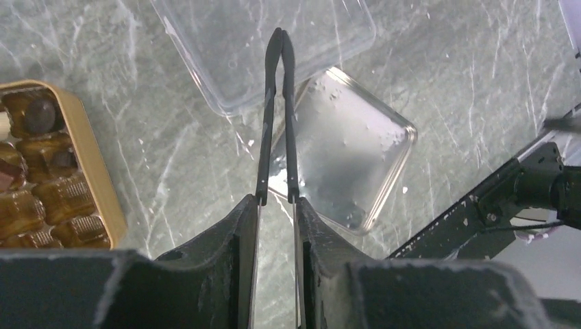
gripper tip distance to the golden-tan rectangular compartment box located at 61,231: 10.5 inches.
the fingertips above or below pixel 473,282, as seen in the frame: Above.
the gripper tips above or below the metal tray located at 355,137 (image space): Below.
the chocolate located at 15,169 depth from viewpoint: 10.5 inches.
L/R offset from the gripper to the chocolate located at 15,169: Left 9.6 inches.
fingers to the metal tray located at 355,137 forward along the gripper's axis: 8.5 inches.
